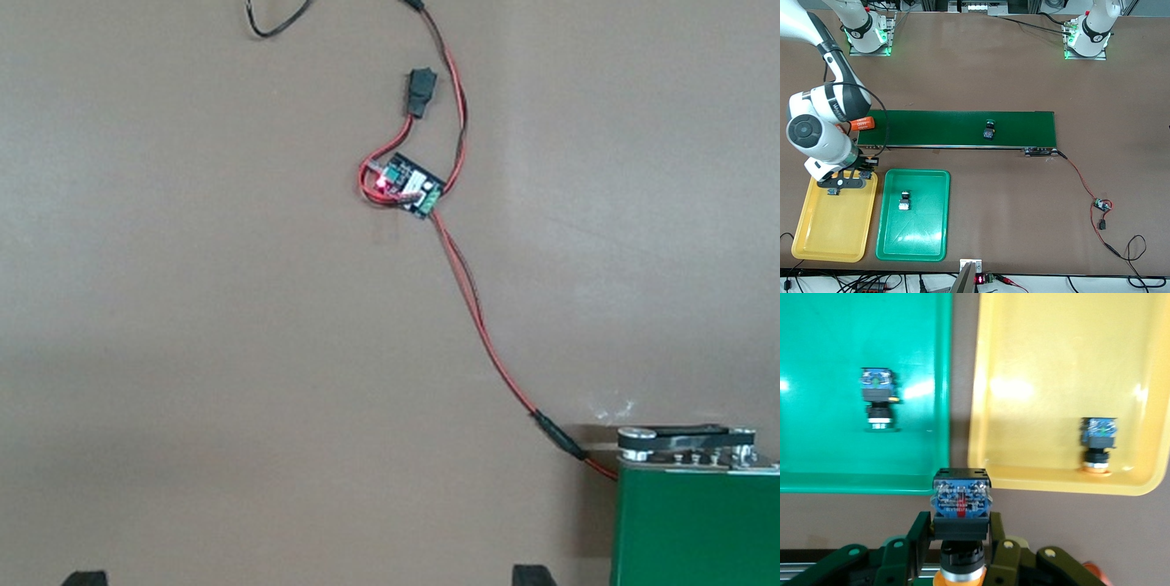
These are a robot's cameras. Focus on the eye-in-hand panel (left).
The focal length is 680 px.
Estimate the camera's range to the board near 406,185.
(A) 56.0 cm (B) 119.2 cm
(A) 56.0 cm
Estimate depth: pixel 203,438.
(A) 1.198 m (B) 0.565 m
(B) 0.565 m
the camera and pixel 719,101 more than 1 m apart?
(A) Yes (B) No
(B) No
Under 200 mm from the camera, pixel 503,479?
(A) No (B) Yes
(A) No
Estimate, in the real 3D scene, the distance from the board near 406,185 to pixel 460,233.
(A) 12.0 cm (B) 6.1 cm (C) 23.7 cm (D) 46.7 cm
(B) 6.1 cm
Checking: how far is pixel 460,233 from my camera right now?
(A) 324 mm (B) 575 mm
(B) 575 mm
